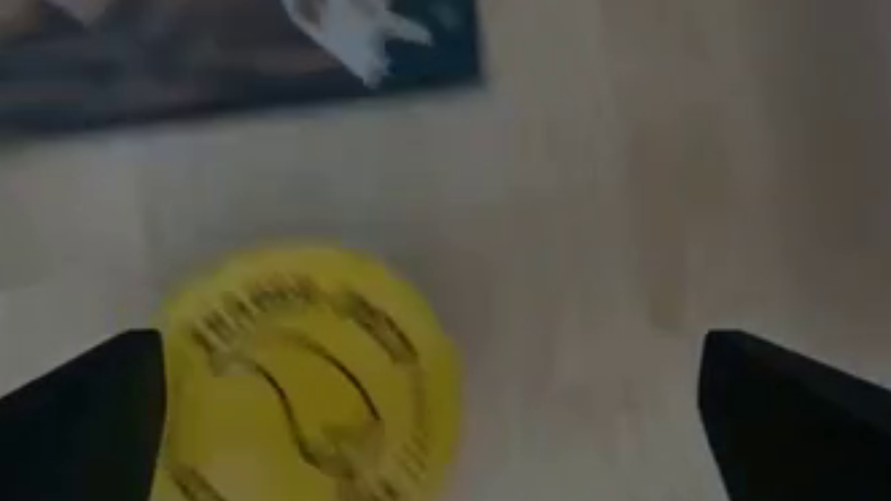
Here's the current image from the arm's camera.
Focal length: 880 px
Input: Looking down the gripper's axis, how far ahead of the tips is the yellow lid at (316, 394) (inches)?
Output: Around 0.4 inches
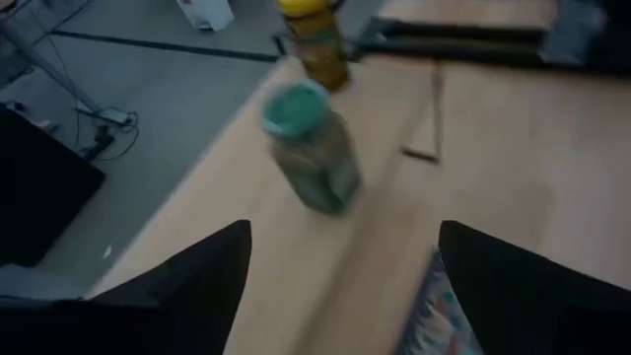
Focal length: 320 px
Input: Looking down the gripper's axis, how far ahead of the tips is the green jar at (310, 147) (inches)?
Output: Around 3.5 inches
